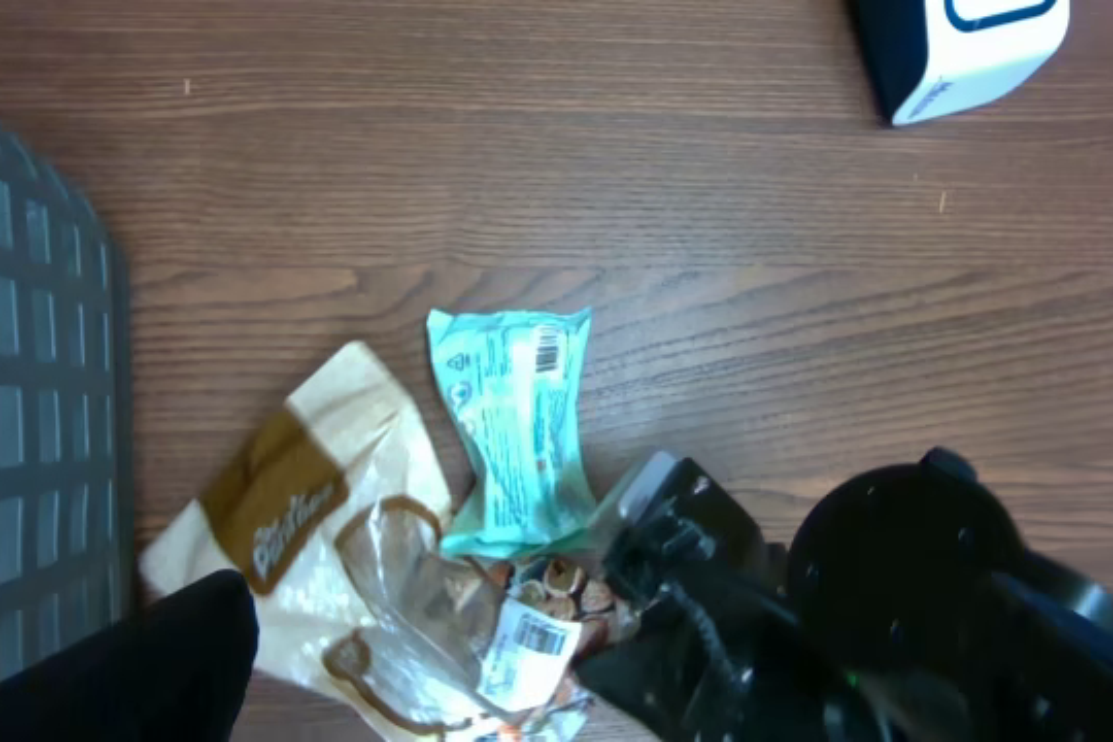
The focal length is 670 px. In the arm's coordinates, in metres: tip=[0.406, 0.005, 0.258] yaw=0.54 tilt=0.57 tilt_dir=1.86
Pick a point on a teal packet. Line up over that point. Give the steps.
Teal packet: pixel (506, 357)
Where the gripper would land: (519, 488)
Gap right in the image ≈ -0.007 m
Gap up in the image ≈ 0.064 m
Image right, in the arm's axes = (cos(yaw), sin(yaw)) = (cos(0.54), sin(0.54)) = (0.858, 0.514)
Image up, in the arm's axes = (-sin(yaw), cos(yaw)) = (-0.514, 0.858)
Move = gap right * image right + gap up * image up = -0.007 * (0.858, 0.514) + 0.064 * (-0.514, 0.858) = (-0.039, 0.051) m
New position = tip + move = (0.406, 0.005) + (-0.039, 0.051) = (0.367, 0.056) m
Length of the move = sqrt((-0.039)^2 + 0.051^2) = 0.064 m
Lined up before the move (within 0.02 m)? 0.064 >= 0.02, so no
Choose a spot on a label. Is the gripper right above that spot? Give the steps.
Label: pixel (534, 646)
Where the gripper would land: (519, 488)
Gap right in the image ≈ 0.008 m
Gap up in the image ≈ -0.072 m
Image right, in the arm's axes = (cos(yaw), sin(yaw)) = (cos(0.54), sin(0.54)) = (0.858, 0.514)
Image up, in the arm's axes = (-sin(yaw), cos(yaw)) = (-0.514, 0.858)
Move = gap right * image right + gap up * image up = 0.008 * (0.858, 0.514) + (-0.072) * (-0.514, 0.858) = (0.044, -0.058) m
New position = tip + move = (0.406, 0.005) + (0.044, -0.058) = (0.450, -0.053) m
Length of the move = sqrt(0.044^2 + (-0.058)^2) = 0.073 m
Lined up (within 0.02 m)? 0.073 >= 0.02, so no
